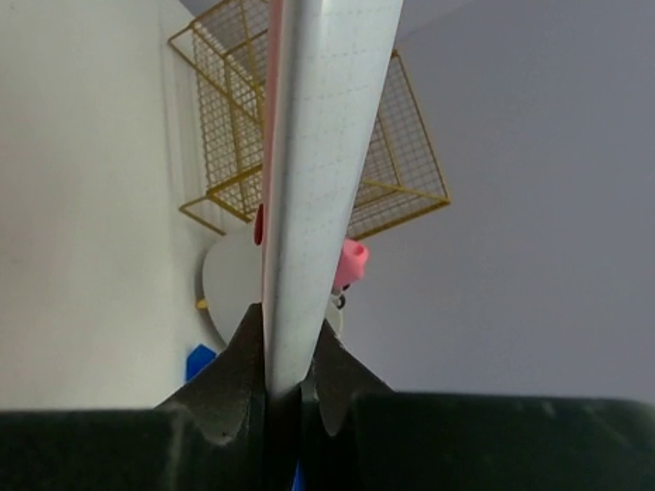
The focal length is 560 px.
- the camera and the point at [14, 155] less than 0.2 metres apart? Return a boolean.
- false
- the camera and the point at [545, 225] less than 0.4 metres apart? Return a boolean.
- false
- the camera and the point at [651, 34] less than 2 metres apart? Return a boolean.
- true
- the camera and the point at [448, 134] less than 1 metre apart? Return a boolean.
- true
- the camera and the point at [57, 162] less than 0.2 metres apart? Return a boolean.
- false
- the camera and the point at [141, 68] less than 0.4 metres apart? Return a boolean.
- false
